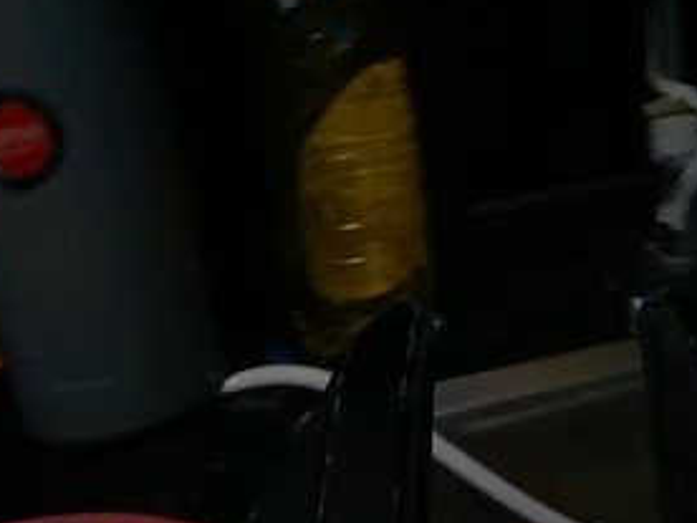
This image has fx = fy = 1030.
**So how far is the point at x=94, y=99 from the point at x=627, y=248 (centimetres)? Roughly is fine. Don't use digits.**
thirty-four centimetres

**camera to the point at x=44, y=392 distance pls
In centimetres, please. Roughly is fine. Don't use digits.**
fifty-one centimetres

**What's the z-distance of the point at x=619, y=274 from the camera (centimetres)? Roughly is fine. Don't use digits.**
sixty-three centimetres

**Depth to the point at x=94, y=99, please. In centimetres, please. Roughly is fine. Don't use digits.**
forty-seven centimetres

